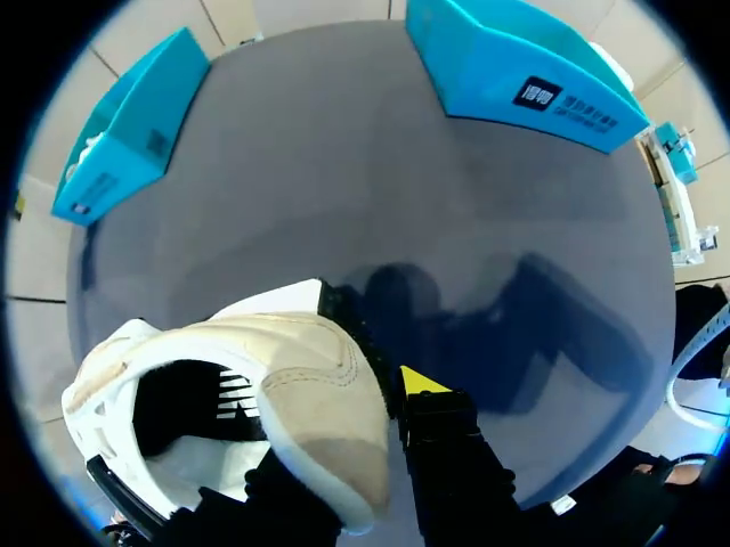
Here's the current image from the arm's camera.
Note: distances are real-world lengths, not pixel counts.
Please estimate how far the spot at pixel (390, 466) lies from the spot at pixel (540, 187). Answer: 376 millimetres
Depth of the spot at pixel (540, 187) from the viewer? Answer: 238 millimetres
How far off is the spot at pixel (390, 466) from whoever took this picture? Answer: 207 millimetres
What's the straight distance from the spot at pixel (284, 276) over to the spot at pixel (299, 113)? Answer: 206 millimetres
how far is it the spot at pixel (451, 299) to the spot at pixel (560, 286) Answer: 148 millimetres
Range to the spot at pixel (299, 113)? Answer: 235 millimetres
